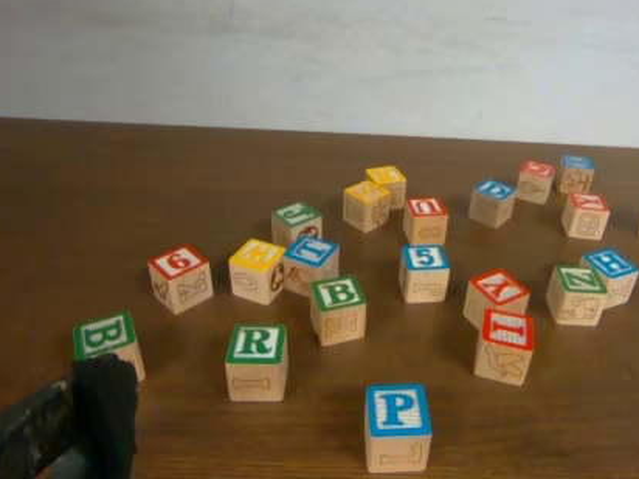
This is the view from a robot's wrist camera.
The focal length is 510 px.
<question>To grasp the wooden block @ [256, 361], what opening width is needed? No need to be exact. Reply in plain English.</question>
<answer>Approximately 3 centimetres.</answer>
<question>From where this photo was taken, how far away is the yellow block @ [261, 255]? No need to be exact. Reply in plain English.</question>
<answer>36 centimetres from the camera.</answer>
